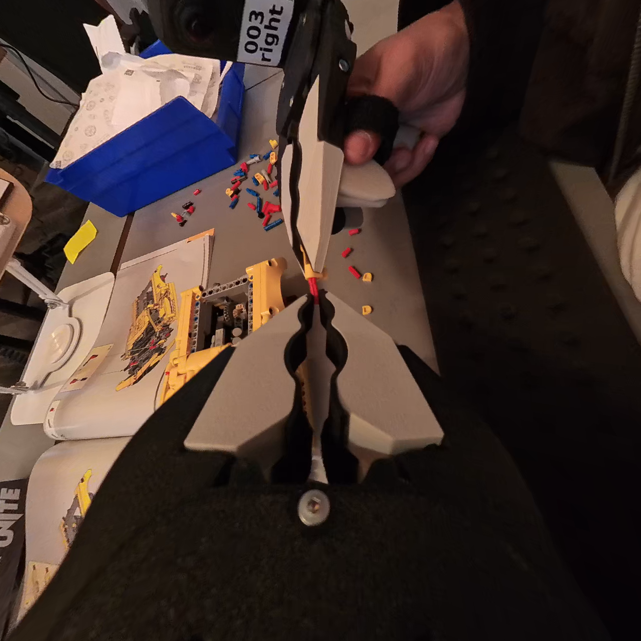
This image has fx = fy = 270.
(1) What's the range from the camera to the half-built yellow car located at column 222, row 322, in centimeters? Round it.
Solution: It's 24 cm away.
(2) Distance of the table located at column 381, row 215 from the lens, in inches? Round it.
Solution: Somewhere near 10 in.
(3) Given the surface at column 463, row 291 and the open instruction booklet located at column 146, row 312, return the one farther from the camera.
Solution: The open instruction booklet located at column 146, row 312 is more distant.
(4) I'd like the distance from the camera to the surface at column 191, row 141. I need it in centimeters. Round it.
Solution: It's 36 cm away.
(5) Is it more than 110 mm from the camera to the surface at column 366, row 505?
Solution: No.
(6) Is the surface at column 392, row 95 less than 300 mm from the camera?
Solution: Yes.
